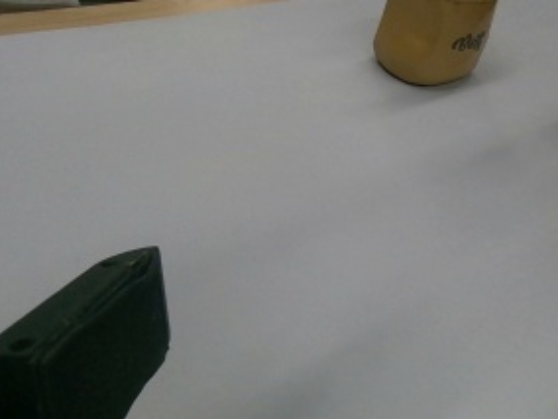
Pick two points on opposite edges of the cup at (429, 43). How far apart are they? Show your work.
Physical size ~ 8.0 cm
Edges: (374, 43), (484, 43)
Size in pixels = 484 - 374 = 110 px
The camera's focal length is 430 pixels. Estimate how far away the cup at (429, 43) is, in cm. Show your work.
Depth = focal length * physical size / size in pixels = 430 * 8.0 / 110 = 31.3 cm
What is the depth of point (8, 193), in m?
0.199
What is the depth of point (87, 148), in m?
0.228
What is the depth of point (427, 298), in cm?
18.5
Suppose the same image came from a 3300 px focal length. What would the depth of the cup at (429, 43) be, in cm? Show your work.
Depth = focal length * physical size / size in pixels = 3300 * 8.0 / 110 = 240.0 cm
